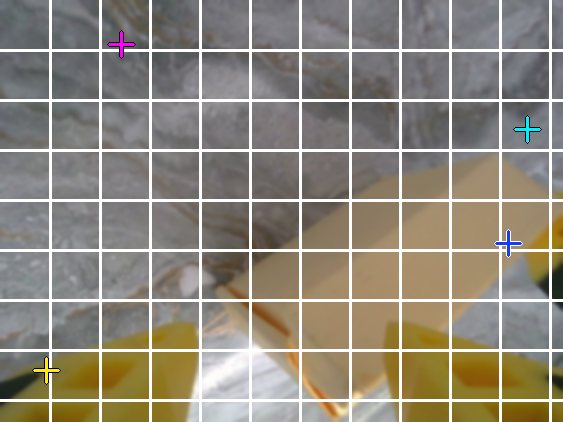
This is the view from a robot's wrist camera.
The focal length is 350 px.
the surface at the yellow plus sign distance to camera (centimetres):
6.5
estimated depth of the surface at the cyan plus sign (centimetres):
36.2
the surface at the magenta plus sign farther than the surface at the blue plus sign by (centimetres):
4.0
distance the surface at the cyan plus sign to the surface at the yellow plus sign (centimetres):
43.9
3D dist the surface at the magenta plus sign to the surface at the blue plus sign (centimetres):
22.0
